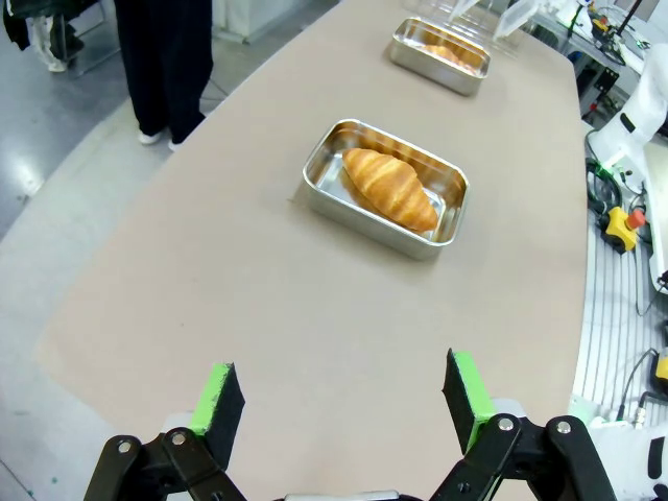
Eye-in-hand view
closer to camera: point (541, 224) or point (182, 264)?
point (182, 264)
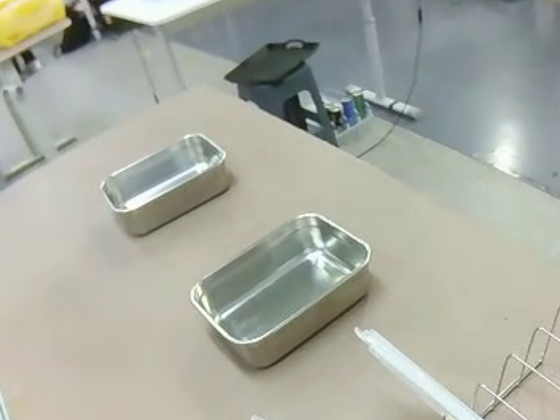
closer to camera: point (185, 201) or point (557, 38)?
point (185, 201)
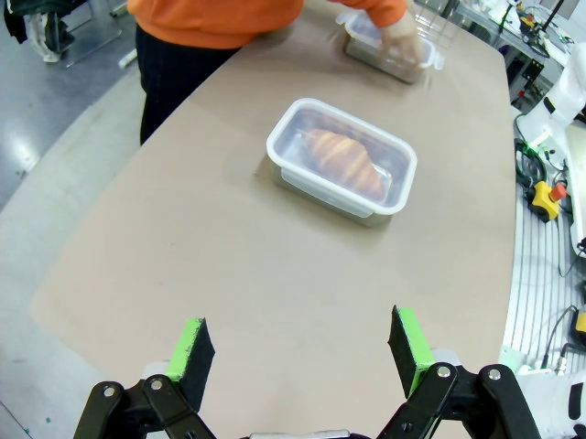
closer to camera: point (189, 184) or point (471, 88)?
point (189, 184)
